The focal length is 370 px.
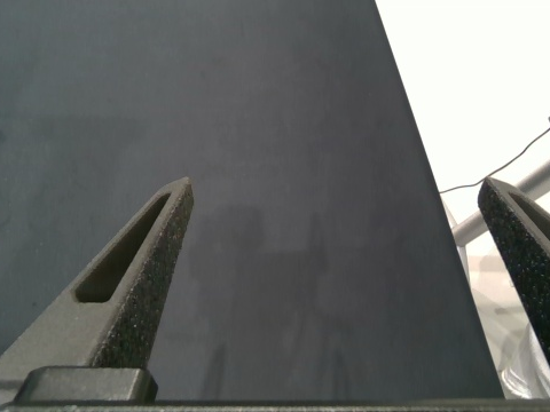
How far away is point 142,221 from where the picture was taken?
0.337 feet

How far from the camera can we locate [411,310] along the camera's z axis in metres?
0.362

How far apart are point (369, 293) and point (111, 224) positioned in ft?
0.856

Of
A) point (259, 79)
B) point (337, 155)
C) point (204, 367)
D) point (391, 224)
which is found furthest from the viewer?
point (259, 79)

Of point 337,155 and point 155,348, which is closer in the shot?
point 155,348

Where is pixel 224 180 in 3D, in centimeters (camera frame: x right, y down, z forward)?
(-5.4, -2.8, 40.6)

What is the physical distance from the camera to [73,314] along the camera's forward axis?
7.7 centimetres

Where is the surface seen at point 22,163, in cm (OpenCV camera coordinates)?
(-25.2, -4.3, 38.9)

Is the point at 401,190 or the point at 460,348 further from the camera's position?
the point at 401,190

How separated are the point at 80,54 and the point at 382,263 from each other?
16.91 inches

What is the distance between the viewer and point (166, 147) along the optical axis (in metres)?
0.417

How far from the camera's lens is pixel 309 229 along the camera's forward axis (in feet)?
1.281

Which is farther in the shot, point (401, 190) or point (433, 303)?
point (401, 190)

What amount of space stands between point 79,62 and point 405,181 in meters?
0.411

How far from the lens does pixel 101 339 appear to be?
7.3 centimetres

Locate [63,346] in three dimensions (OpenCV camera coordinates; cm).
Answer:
(-3.9, 2.6, 7.2)

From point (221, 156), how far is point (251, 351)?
0.208 metres

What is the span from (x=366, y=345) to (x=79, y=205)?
307mm

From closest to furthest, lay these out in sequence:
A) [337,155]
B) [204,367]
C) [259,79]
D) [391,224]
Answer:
[204,367] → [391,224] → [337,155] → [259,79]

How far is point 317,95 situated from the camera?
0.477 metres

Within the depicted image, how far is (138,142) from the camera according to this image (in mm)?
416

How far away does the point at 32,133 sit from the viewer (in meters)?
0.407

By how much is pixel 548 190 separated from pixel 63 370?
2.889 ft
